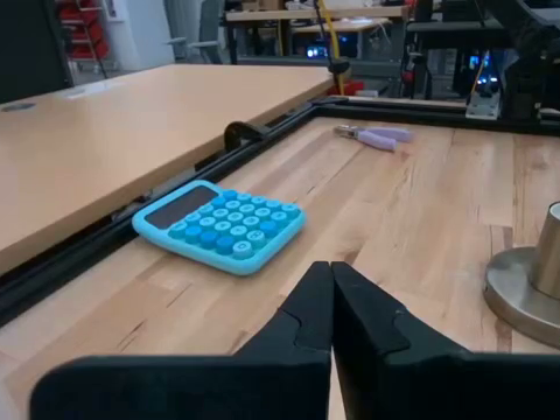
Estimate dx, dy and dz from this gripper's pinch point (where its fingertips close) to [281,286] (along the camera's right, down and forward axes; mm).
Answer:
(-14, 45, 215)

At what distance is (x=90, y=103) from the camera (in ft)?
3.218

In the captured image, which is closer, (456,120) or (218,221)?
(218,221)

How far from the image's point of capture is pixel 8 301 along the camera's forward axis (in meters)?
0.318

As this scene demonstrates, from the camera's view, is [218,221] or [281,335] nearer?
[281,335]

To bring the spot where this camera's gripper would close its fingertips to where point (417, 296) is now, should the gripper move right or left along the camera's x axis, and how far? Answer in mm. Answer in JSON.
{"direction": "right", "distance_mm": 94}

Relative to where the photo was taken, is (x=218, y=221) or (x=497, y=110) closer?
(x=218, y=221)

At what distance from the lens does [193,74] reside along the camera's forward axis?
1.269 m

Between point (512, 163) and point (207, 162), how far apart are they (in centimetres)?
46.9

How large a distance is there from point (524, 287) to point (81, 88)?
127.7 cm

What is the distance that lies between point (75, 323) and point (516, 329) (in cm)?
33.5

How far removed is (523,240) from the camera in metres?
0.351

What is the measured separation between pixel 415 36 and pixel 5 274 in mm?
1110

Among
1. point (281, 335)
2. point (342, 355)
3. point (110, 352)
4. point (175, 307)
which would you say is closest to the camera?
point (281, 335)

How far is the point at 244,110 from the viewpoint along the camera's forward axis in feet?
2.637

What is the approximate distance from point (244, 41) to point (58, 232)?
135.92 inches

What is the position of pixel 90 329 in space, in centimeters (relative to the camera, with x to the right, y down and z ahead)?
(-14.7, 9.3, 30.0)

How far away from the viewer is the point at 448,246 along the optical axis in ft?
1.154

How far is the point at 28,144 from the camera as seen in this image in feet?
2.317

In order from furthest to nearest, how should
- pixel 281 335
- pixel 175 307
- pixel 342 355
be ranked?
1. pixel 175 307
2. pixel 342 355
3. pixel 281 335

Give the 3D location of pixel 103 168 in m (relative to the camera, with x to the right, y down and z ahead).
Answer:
(-0.257, -0.060, 0.566)

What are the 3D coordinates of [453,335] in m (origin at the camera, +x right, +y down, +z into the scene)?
(0.124, 0.090, 0.261)

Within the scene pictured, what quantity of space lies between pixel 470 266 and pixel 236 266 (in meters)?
0.206

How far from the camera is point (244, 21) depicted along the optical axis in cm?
282.1

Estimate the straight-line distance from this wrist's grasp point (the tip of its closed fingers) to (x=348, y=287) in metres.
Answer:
0.024

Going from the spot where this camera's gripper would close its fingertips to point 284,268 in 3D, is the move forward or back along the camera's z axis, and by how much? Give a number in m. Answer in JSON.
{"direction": "forward", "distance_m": 0.236}

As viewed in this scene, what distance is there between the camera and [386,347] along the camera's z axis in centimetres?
5.9
